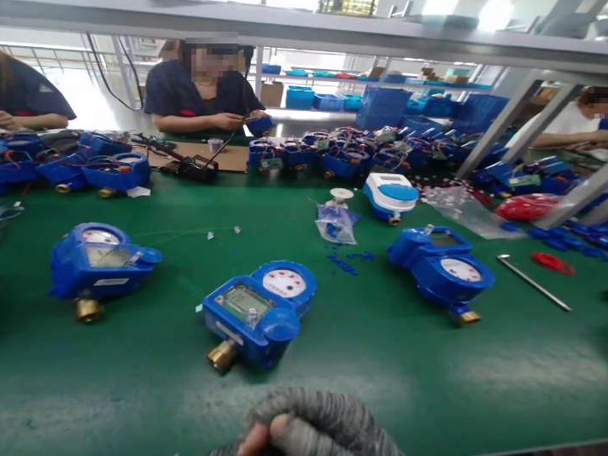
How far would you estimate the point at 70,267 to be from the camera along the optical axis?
0.332m

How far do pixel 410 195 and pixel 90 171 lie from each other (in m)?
0.763

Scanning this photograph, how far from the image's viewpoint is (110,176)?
57.3cm

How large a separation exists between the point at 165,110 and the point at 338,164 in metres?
0.830

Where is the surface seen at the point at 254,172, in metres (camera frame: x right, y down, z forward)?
(-0.156, -0.228, 0.790)

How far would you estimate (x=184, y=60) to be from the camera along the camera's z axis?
84.3 cm

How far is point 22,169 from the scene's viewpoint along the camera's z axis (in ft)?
1.771

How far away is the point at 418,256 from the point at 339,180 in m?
0.446

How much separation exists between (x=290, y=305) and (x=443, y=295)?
26.7 centimetres

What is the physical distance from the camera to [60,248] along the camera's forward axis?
368mm

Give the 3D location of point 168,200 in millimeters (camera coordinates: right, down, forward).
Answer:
(-368, -99, 674)

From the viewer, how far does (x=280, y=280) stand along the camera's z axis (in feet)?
1.249

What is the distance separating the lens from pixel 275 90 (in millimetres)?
4174

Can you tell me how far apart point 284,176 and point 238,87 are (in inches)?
29.37

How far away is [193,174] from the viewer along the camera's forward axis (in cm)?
76.0

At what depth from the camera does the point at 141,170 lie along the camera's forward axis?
0.619m

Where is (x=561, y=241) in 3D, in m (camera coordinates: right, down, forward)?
(0.636, 0.035, 0.747)
